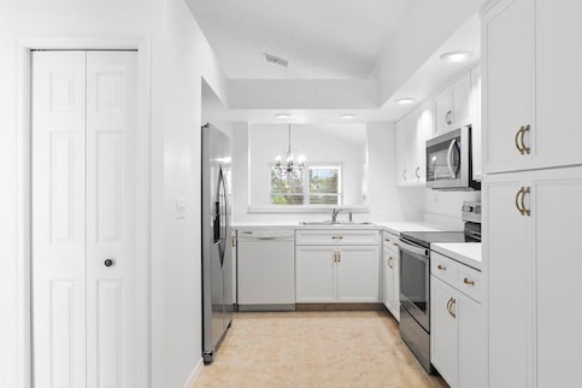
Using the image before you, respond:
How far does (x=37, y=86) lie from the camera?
2.20 m

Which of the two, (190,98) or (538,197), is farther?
(190,98)

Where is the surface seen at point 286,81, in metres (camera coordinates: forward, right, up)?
(4.39, -0.05, 1.19)

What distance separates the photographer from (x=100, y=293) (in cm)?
219

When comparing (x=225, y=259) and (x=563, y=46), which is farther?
(x=225, y=259)

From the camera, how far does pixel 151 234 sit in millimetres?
2130

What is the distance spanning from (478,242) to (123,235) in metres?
2.22

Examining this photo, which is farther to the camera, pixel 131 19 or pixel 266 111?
pixel 266 111

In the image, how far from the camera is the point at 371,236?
441 cm

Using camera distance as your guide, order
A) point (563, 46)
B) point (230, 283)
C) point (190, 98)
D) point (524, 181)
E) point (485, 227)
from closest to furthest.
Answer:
point (563, 46) < point (524, 181) < point (485, 227) < point (190, 98) < point (230, 283)

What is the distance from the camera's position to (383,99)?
4051 millimetres

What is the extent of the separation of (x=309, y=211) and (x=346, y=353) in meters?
2.21

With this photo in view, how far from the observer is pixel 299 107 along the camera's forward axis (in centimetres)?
437

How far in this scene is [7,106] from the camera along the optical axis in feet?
7.05

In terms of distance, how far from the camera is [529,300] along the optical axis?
1528mm

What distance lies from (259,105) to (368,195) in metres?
1.70

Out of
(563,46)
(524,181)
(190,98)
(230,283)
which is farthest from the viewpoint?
(230,283)

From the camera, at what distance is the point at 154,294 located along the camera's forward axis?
2139mm

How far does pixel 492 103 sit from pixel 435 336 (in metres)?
1.58

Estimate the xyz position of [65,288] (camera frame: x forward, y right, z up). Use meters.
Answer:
(2.20, -1.16, -0.49)

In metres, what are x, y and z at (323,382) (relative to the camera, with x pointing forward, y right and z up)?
(2.76, 0.22, -1.24)

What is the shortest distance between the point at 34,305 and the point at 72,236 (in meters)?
0.40

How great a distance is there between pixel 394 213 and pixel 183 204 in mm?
3090
